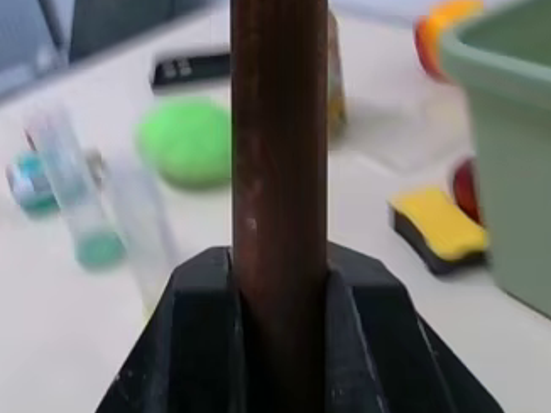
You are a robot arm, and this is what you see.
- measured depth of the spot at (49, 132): 0.411 m
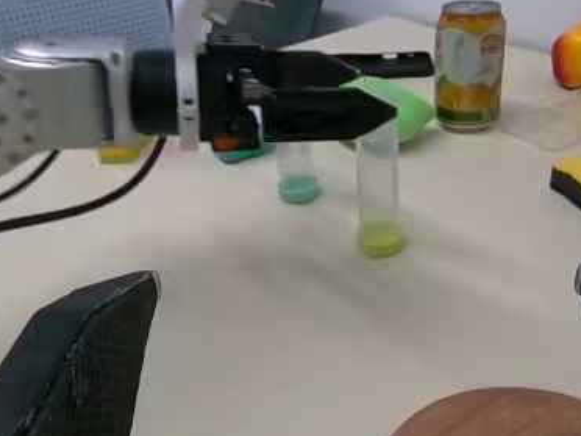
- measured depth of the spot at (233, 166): 0.580 m
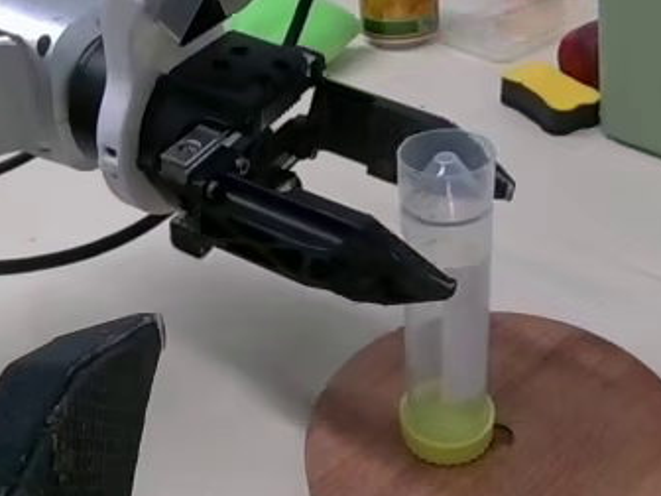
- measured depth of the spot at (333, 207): 0.221 m
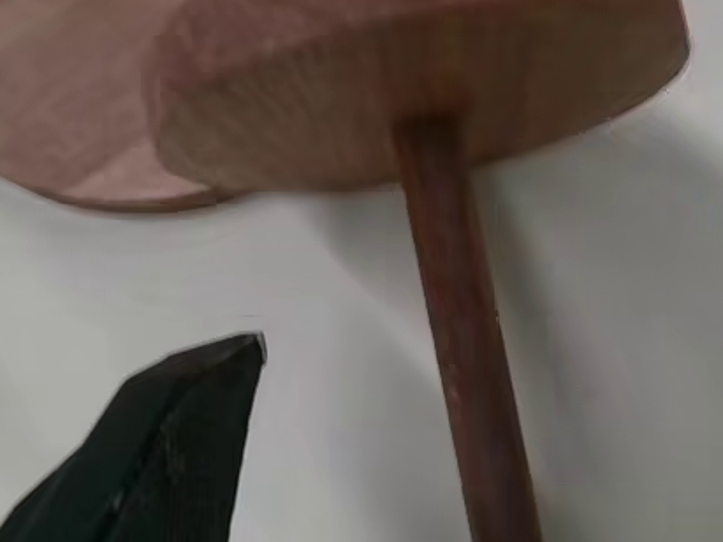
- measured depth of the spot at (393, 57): 0.095 m
